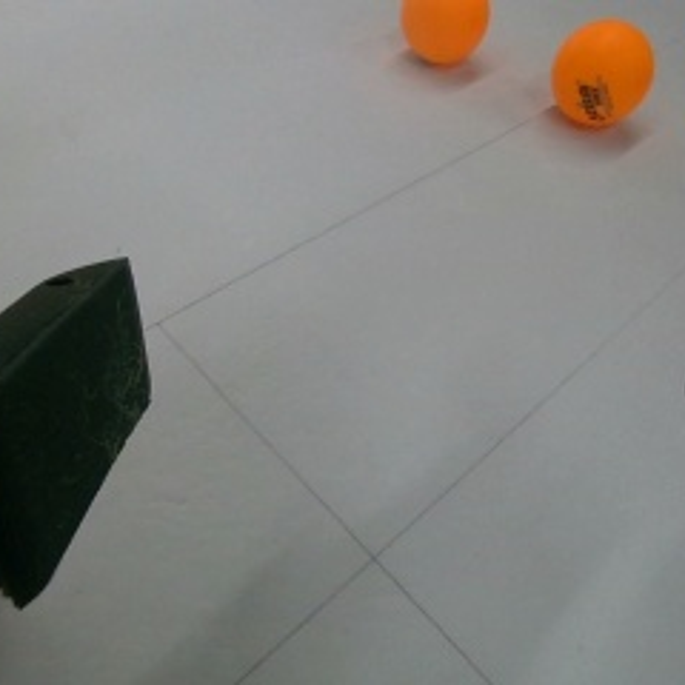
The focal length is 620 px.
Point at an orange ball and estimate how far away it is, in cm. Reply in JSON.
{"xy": [603, 58], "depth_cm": 23.7}
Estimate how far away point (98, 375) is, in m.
0.081
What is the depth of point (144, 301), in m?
0.184
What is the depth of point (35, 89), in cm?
25.4
